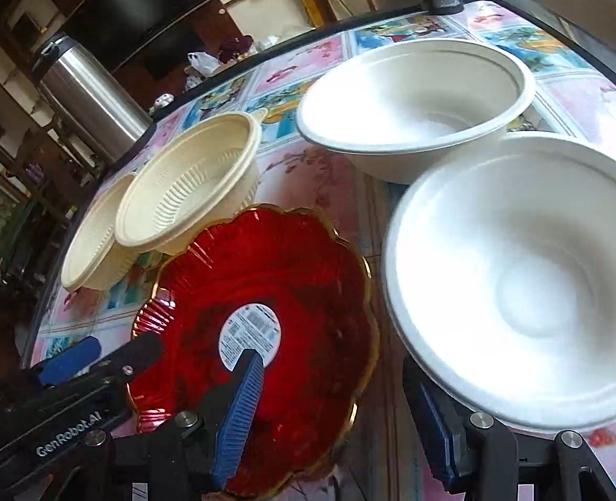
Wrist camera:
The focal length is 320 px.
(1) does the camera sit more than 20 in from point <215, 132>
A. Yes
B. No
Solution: B. No
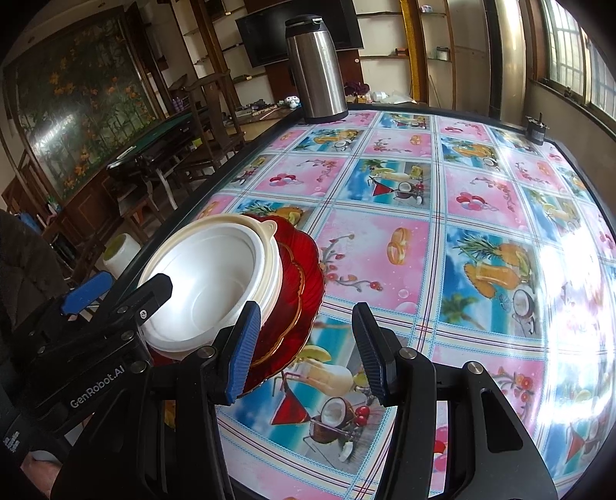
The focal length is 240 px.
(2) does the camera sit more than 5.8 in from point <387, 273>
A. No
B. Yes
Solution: B. Yes
